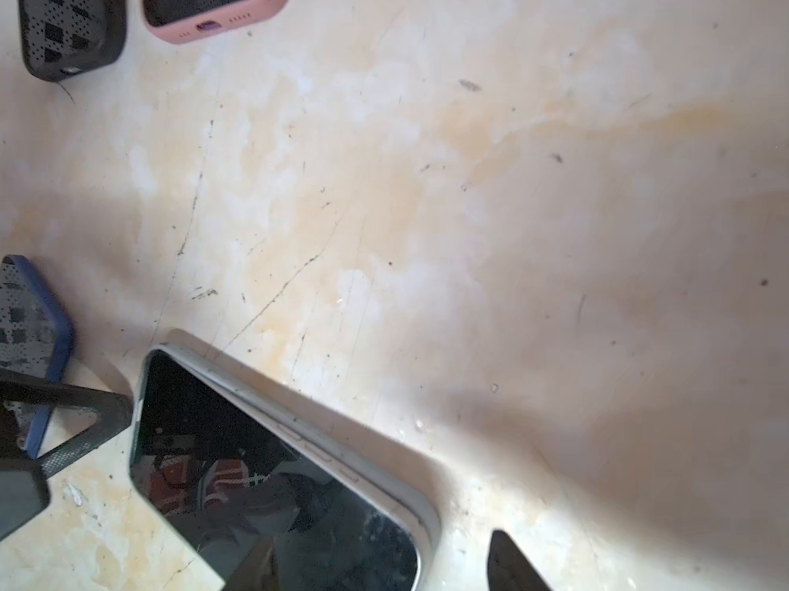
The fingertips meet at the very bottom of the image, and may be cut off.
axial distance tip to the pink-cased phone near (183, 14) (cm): 13.1
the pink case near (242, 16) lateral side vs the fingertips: left
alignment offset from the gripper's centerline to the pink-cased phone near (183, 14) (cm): 7.4 left and 12.3 up
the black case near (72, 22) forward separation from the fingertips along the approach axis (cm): 17.1
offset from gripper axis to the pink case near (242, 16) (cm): 4.8 left and 12.0 up
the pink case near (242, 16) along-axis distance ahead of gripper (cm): 12.1
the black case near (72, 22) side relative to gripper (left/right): left
